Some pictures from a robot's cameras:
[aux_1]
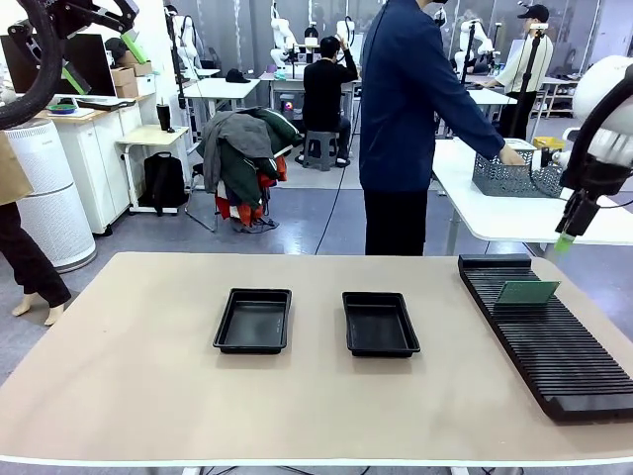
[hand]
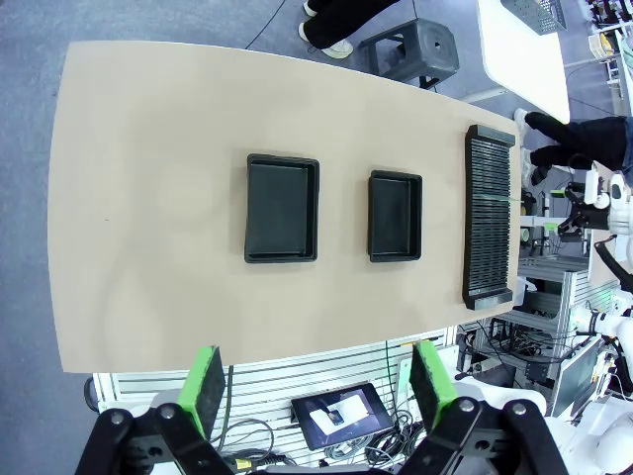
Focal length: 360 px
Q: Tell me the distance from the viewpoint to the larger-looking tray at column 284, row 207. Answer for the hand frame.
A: It's about 66.0 cm away.
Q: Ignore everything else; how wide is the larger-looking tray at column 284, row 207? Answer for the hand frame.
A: Around 12.9 cm, I'd say.
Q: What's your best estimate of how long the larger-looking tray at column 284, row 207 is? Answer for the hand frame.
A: 19.0 cm.
